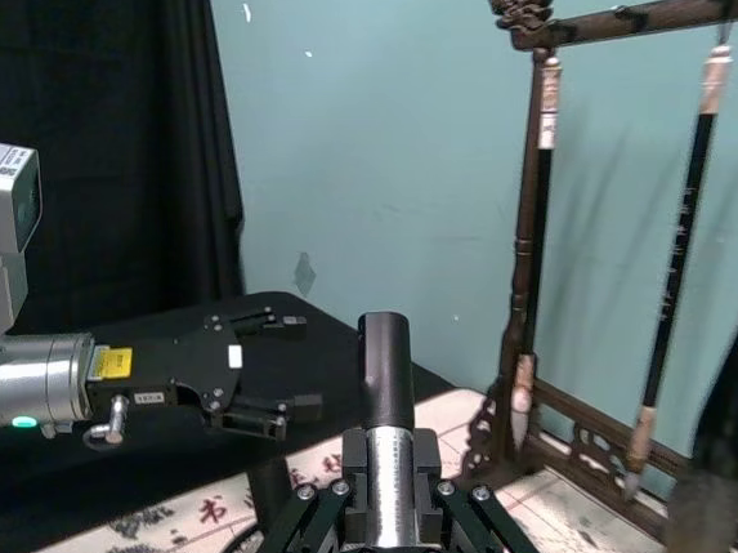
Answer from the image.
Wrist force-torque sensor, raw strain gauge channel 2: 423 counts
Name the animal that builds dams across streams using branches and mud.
The beaver
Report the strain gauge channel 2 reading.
423 counts
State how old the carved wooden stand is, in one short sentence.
I can't tell the stand's age from a photo.
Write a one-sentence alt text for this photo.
Large brushes hang from a carved dark wooden stand against a pale blue-green wall, with a robot arm's gripper reaching in from the left.
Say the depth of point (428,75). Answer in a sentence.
The distance between the lens and point (428,75) is 53.8 centimeters.
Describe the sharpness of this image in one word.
Soft
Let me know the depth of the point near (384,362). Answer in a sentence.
The range from the camera to the point near (384,362) is 16.9 centimeters.
